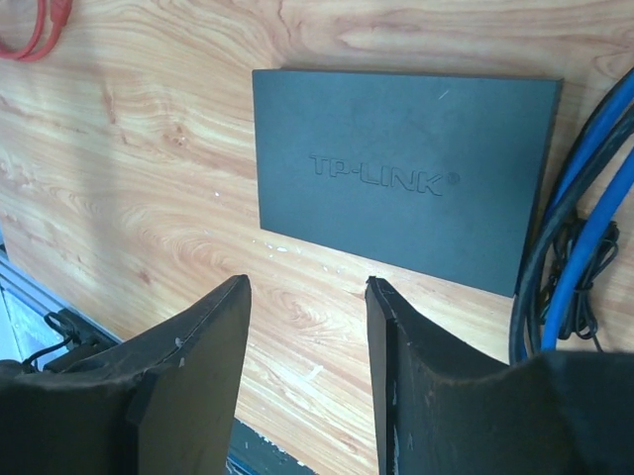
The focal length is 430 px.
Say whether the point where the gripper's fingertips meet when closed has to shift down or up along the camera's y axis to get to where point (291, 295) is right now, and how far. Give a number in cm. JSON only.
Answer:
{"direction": "down", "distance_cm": 2.7}

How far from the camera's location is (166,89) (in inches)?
12.81

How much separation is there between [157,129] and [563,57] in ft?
0.952

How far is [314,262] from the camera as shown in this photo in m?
0.300

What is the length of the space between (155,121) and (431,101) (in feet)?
0.793

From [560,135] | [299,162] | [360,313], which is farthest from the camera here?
[360,313]

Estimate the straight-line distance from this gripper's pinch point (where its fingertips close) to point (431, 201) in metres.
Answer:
0.092

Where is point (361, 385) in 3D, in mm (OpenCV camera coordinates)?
(33, 109, 314)

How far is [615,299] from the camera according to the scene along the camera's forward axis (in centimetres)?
20.0

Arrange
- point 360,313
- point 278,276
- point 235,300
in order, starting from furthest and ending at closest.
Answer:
point 278,276
point 360,313
point 235,300

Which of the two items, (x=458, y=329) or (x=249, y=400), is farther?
(x=249, y=400)

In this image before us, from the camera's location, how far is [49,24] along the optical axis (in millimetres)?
384

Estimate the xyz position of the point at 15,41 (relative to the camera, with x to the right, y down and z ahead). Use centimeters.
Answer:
(-30.5, -19.9, 42.6)

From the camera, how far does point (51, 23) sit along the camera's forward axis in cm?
38.1

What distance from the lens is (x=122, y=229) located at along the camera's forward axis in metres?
0.431

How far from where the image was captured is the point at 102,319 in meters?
0.529

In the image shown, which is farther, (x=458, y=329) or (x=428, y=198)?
(x=458, y=329)

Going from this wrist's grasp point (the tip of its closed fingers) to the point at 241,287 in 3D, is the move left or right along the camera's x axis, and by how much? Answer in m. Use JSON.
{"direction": "left", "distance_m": 0.019}

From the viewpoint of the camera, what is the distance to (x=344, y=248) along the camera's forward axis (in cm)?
24.8

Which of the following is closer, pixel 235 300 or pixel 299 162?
pixel 235 300

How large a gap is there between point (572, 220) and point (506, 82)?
0.234 ft

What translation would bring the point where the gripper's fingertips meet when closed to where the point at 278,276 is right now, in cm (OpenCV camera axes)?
(-2.4, 1.3, 17.5)

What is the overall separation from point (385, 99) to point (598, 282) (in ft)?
0.443

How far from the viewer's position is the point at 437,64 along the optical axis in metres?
0.209

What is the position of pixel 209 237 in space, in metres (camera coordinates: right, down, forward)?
(-0.090, 0.000, 0.355)

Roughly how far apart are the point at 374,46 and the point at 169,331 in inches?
7.45

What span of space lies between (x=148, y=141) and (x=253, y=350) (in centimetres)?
20.2
